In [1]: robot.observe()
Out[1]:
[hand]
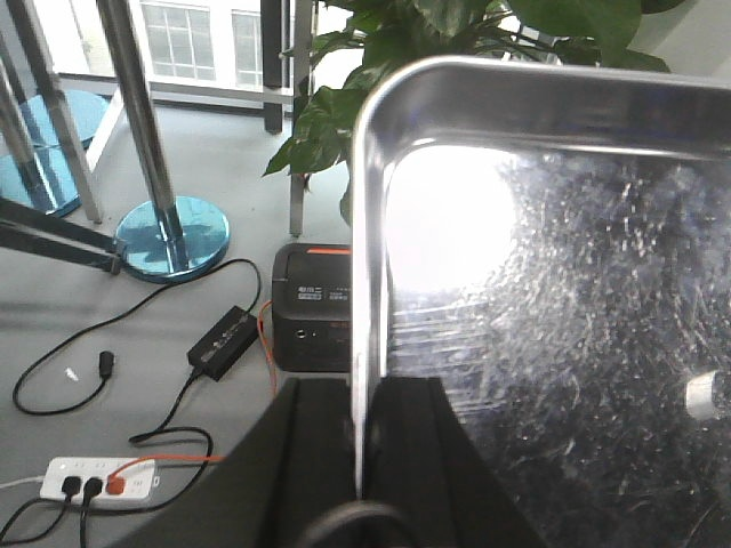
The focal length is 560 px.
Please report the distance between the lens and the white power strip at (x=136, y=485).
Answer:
1.110 m
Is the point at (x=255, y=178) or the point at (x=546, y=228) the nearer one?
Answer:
the point at (x=546, y=228)
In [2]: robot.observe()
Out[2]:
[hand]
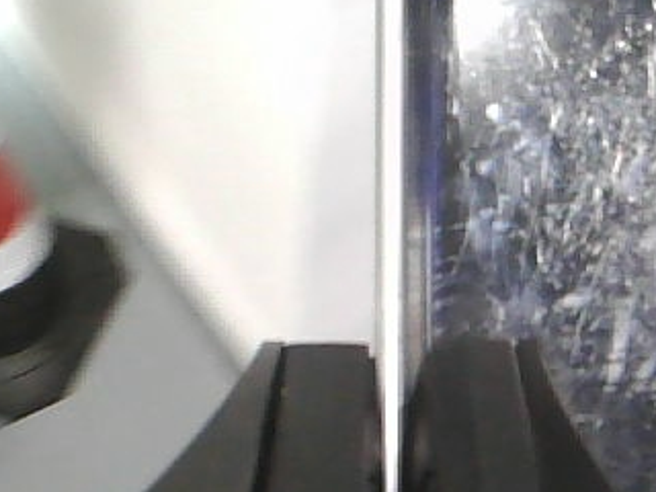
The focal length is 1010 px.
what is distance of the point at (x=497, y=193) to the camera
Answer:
0.172 m
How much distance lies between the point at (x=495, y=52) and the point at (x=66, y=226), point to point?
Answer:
1.261 m
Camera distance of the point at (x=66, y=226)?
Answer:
1.376 m
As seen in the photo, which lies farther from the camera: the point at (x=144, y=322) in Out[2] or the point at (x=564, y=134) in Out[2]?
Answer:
the point at (x=144, y=322) in Out[2]
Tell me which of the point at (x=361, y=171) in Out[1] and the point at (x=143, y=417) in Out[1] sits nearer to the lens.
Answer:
the point at (x=361, y=171) in Out[1]
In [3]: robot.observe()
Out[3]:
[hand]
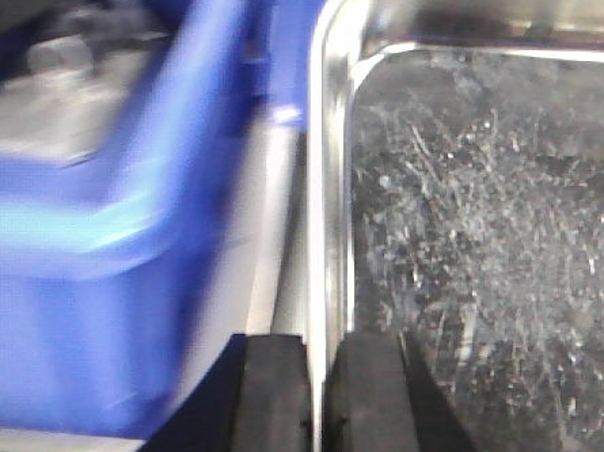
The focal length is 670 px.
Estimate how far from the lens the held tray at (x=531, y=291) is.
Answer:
0.153 m
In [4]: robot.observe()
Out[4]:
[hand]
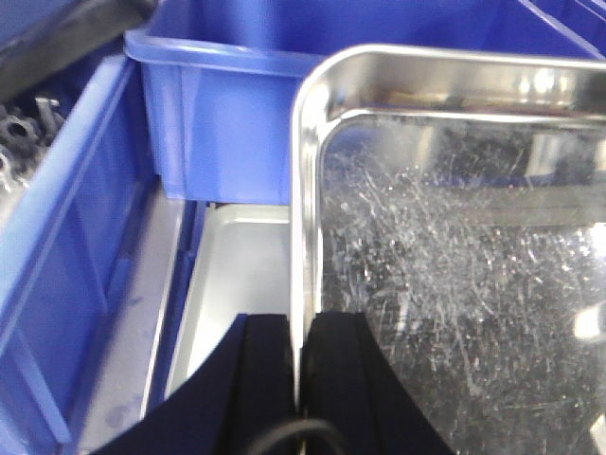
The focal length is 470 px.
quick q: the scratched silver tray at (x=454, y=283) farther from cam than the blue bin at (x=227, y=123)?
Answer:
nope
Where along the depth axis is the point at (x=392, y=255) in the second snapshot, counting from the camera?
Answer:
0.129 m
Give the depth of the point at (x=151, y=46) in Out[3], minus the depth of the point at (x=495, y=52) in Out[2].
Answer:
0.466 m
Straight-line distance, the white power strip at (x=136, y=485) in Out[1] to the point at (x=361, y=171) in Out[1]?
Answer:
1.153 m
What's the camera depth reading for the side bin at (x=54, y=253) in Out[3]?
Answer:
0.244 m
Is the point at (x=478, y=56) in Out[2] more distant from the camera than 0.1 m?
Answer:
yep
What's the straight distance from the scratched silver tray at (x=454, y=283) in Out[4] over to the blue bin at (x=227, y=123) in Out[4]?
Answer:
0.271 m
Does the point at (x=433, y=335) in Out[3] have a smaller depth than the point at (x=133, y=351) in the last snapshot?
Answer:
yep
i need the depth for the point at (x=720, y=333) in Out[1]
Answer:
0.174 m
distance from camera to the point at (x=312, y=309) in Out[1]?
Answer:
1.304 m
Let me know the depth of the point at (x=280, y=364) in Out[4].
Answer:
0.092 m
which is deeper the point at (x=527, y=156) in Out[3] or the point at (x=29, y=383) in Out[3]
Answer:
the point at (x=29, y=383) in Out[3]
